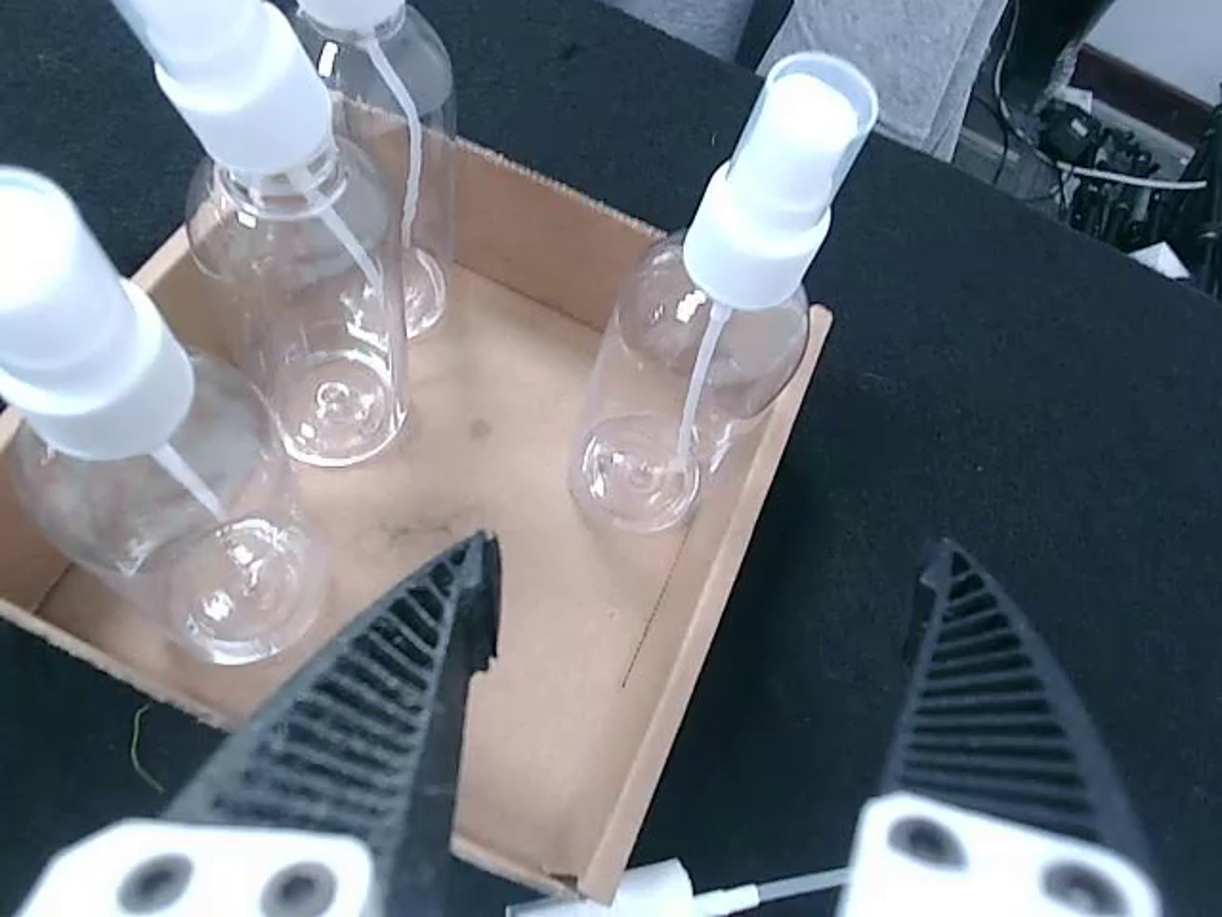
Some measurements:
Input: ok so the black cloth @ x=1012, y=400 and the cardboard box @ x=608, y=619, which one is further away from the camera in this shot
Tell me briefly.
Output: The black cloth is more distant.
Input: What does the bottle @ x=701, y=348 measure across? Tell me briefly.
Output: 3.6 cm, roughly.
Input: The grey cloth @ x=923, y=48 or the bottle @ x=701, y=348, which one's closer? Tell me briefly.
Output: The nearer one is the bottle.
